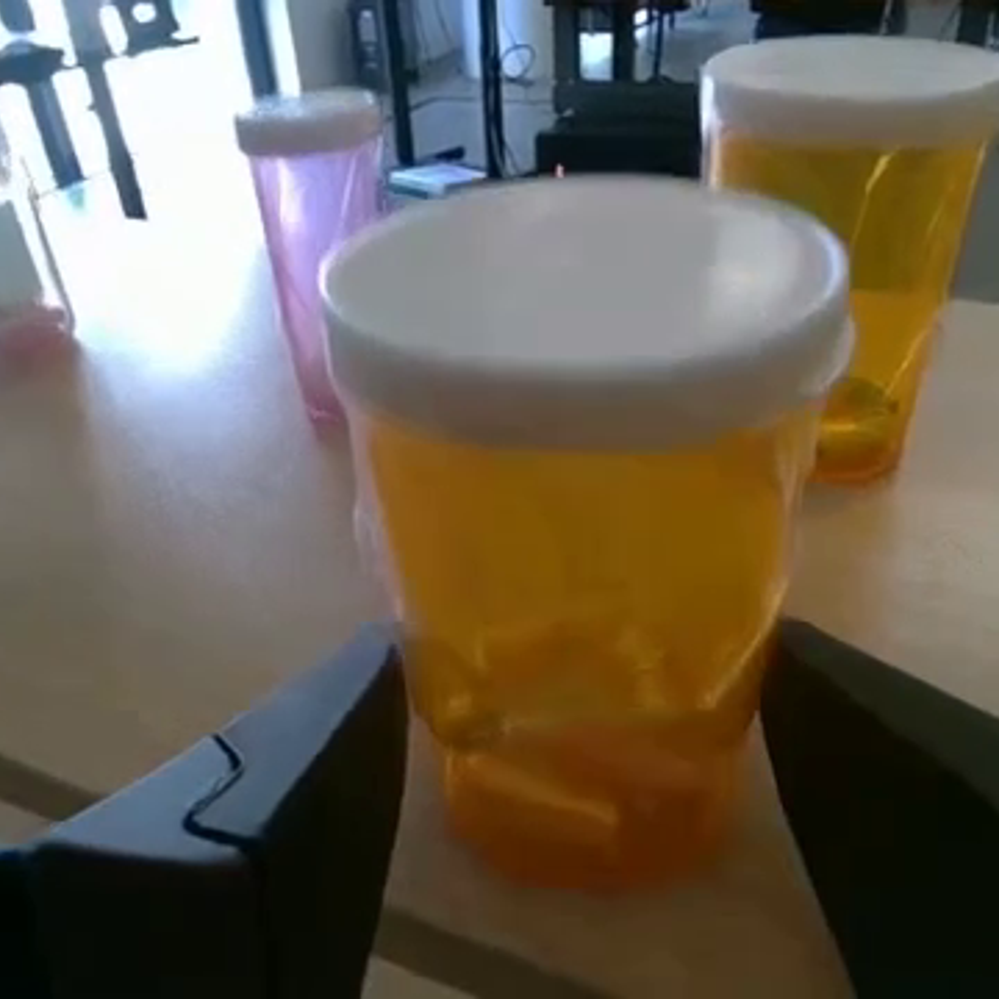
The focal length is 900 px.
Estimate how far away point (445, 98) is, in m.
4.466
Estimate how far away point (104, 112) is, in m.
2.811
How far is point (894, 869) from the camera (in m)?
0.075
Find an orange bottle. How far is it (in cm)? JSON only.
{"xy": [592, 559], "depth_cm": 7.5}
